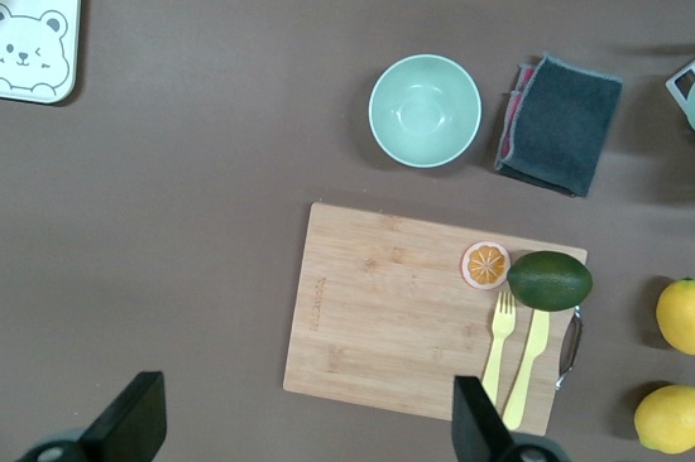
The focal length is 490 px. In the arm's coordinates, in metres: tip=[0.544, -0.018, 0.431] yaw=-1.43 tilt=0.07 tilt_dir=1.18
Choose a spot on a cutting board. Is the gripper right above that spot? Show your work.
Cutting board: at (388, 321)
Going straight down, the gripper lands at: (354, 231)
Error right in the picture ≈ 0.039 m
Error up in the picture ≈ -0.110 m
Picture right, in the arm's axes = (cos(yaw), sin(yaw)) = (cos(-1.43), sin(-1.43)) = (0.140, -0.990)
Picture up, in the arm's axes = (-sin(yaw), cos(yaw)) = (0.990, 0.140)
Move = error right · picture right + error up · picture up = 0.039 · (0.140, -0.990) + (-0.110) · (0.990, 0.140) = (-0.103, -0.054) m
Goal = tip + move = (0.544, -0.018) + (-0.103, -0.054) = (0.441, -0.072) m
Distance to move = √((-0.103)² + (-0.054)²) = 0.116 m
Lined up (within 0.02 m)? 0.116 ≥ 0.02, so no
